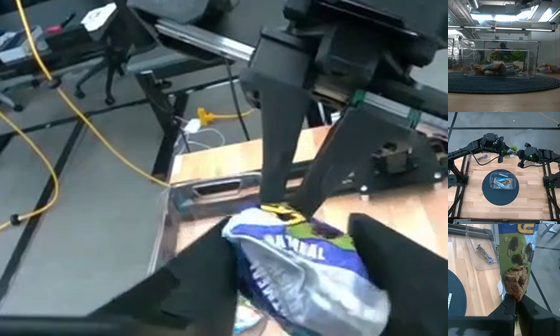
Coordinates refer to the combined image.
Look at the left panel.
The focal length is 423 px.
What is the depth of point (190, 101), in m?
2.742
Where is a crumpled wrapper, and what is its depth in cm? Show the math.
Position in the image: (273, 269)
Endpoints: (223, 236), (386, 319)
Apparent span = √((386 - 223)² + (319 - 236)²) = 183 px
True span ≈ 3.7 cm
Distance from the camera = focal length · true span / apparent span = 423 · 3.7 / 183 = 8.6 cm
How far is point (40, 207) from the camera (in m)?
2.335
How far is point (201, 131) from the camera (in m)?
2.454
